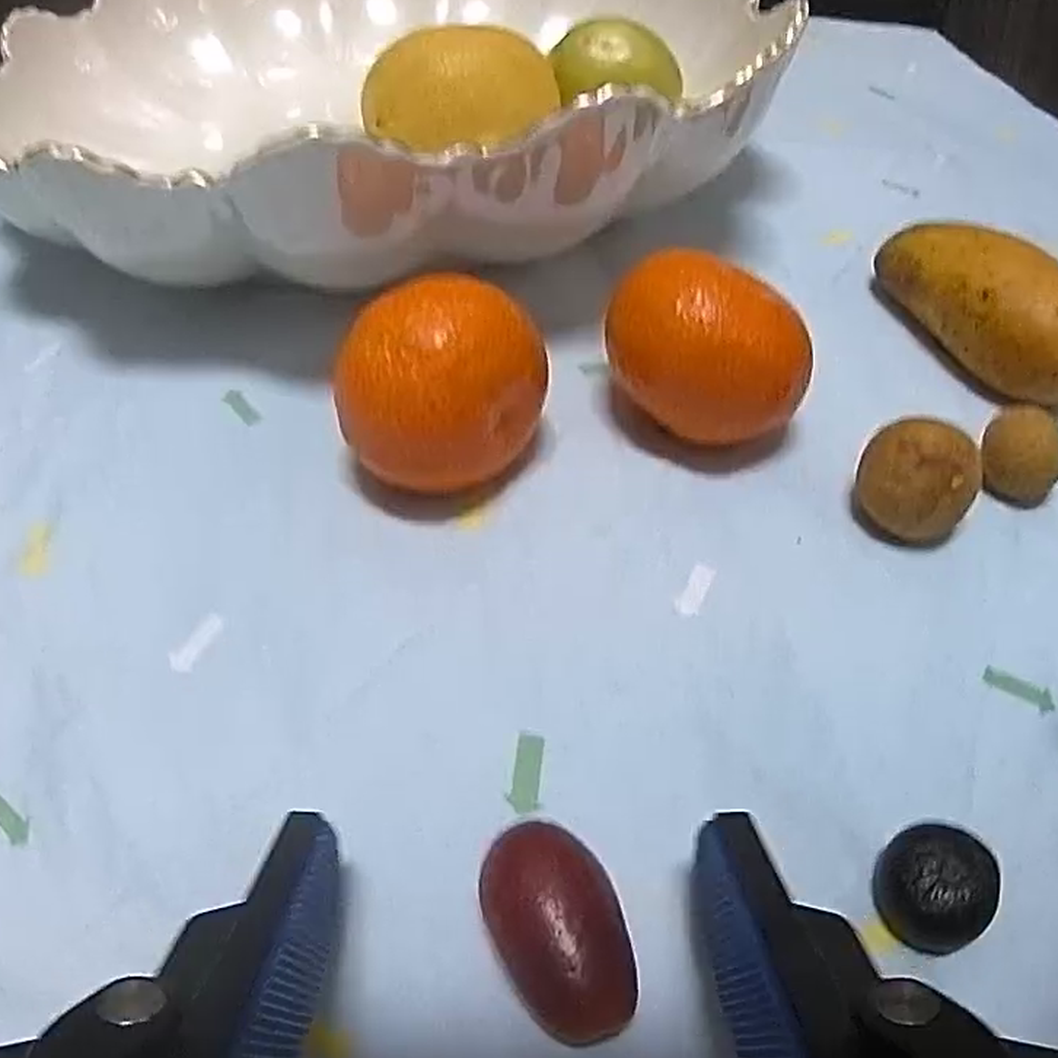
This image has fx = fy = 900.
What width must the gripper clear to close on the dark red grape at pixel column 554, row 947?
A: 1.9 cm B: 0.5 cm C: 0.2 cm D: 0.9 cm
A: 1.9 cm
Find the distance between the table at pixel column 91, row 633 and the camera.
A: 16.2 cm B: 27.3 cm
A: 16.2 cm
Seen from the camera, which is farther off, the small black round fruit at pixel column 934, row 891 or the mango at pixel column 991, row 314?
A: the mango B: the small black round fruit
A: the mango
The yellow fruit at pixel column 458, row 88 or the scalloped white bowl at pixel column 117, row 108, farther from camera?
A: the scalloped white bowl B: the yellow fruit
A: the scalloped white bowl
